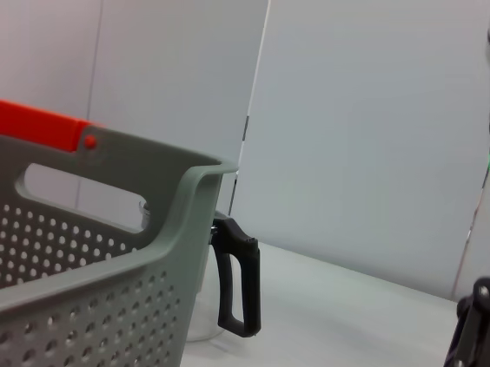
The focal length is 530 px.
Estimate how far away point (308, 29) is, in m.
0.82
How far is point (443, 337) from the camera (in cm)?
63.4
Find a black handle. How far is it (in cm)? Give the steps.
Pixel: (230, 240)
Edges: (233, 220), (243, 337)
Size in pixels = √((243 - 233)² + (337 - 220)²) = 117 px
Actual size ≈ 10.6 cm
Depth = focal length × actual size / size in pixels = 530 × 10.6 / 117 = 48.0 cm
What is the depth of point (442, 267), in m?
0.80
